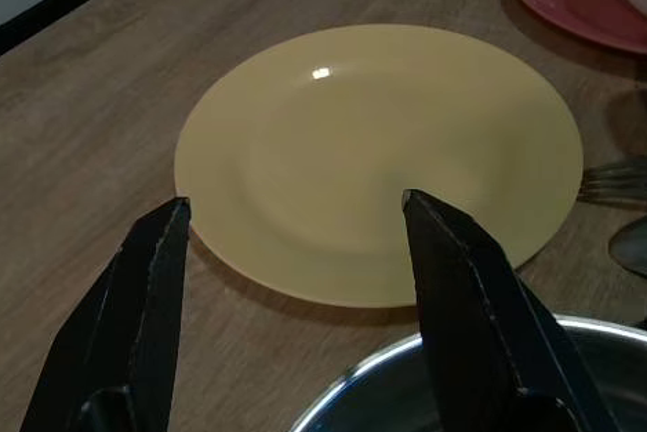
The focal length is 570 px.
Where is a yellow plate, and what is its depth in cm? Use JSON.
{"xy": [300, 149], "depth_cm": 32.9}
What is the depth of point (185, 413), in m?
0.234
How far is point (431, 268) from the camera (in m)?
0.094
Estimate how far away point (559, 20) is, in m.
0.351
